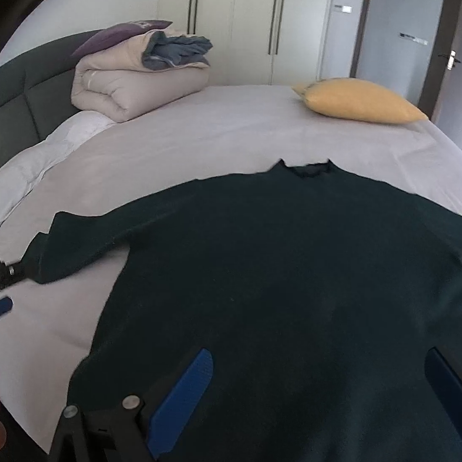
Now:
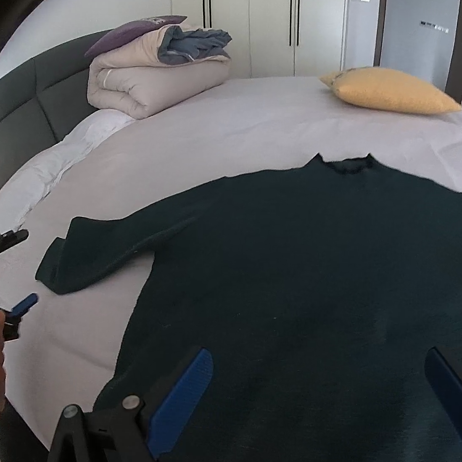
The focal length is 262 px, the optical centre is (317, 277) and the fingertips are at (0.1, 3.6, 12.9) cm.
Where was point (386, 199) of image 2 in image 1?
[340, 199]
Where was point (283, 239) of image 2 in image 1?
[244, 233]
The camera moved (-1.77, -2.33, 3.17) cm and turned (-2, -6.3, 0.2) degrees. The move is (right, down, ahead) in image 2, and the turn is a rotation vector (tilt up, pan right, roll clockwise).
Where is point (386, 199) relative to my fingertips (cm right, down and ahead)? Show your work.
Same point in image 1: (340, 199)
Lens distortion: too large to triangulate
Depth ≈ 33.4 cm
Right of the camera ≈ 9.4 cm
Down from the camera ≈ -10.4 cm
From the fingertips = (right, down, depth) - fingertips = (9.4, -10.4, 33.4) - (0.1, 3.6, 12.9) = (9.3, -14.0, 20.5) cm
Is that point where the fingertips would close? no
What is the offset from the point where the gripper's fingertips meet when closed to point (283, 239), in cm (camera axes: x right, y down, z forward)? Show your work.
Same point in image 1: (244, 233)
Lens distortion: too large to triangulate
Depth ≈ 28.6 cm
Right of the camera = (x - centre x) * depth / focal length = (283 - 317) * 28.6 / 262 = -3.7 cm
Down from the camera = (y - centre y) * depth / focal length = (239 - 277) * 28.6 / 262 = -4.1 cm
From the fingertips = (right, down, depth) - fingertips = (-3.7, -4.1, 28.6) - (0.1, 3.6, 12.9) = (-3.8, -7.7, 15.7) cm
Is that point where the fingertips would close? no
